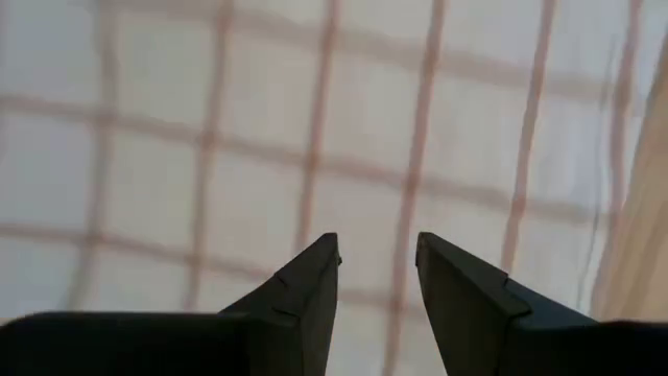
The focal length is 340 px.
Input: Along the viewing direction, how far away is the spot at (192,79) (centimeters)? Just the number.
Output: 18.4
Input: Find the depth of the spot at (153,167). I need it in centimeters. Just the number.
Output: 18.5
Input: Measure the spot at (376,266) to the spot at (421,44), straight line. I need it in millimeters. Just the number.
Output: 126
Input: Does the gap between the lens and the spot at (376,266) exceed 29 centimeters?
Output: no
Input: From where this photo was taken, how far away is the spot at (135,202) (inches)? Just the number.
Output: 7.3
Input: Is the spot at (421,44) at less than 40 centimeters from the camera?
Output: yes
